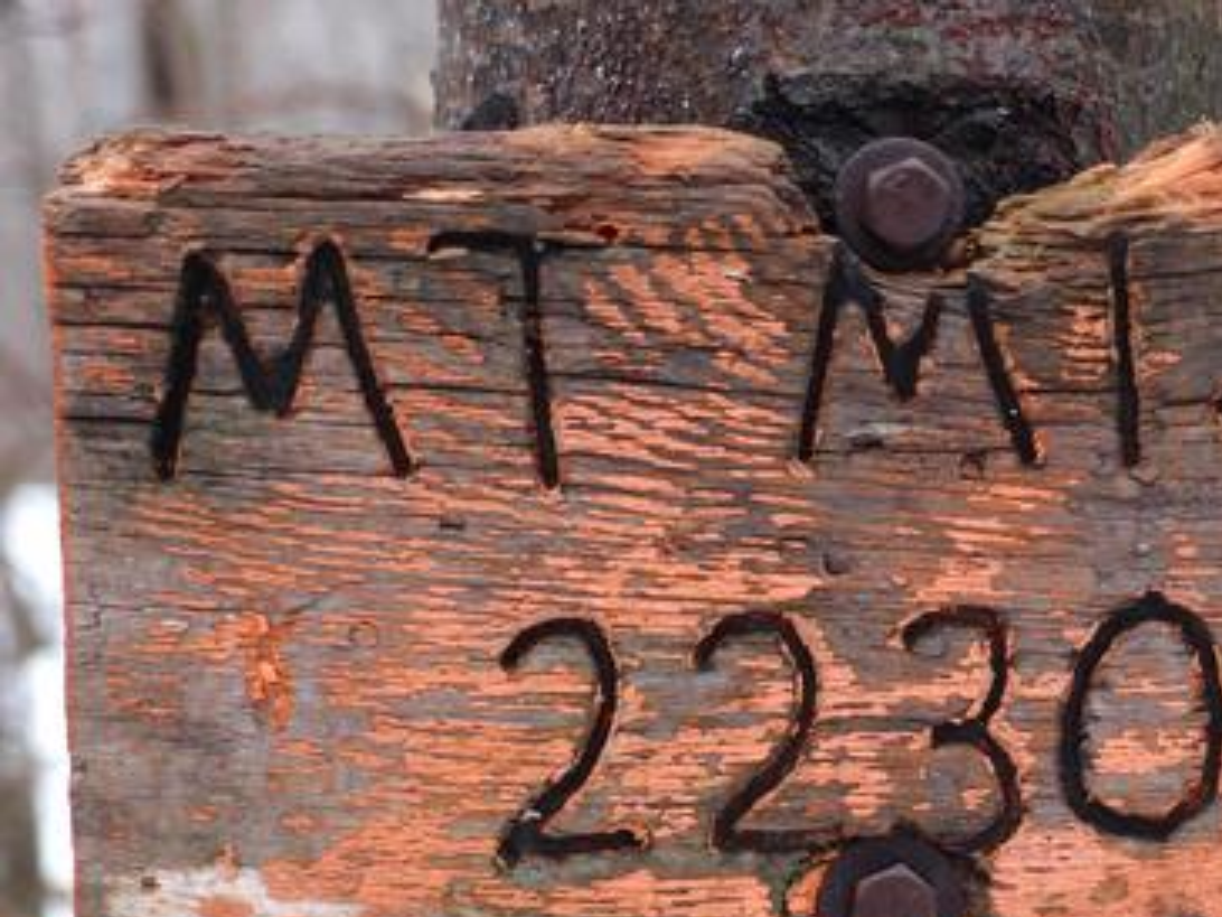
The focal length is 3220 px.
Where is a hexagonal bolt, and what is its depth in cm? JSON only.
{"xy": [901, 203], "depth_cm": 63.3}
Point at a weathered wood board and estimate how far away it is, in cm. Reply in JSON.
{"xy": [840, 586], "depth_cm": 63.3}
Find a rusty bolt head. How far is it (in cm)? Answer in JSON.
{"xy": [891, 905], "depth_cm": 63.3}
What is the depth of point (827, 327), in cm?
62.9
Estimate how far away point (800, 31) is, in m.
0.661
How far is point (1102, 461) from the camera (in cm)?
63.6
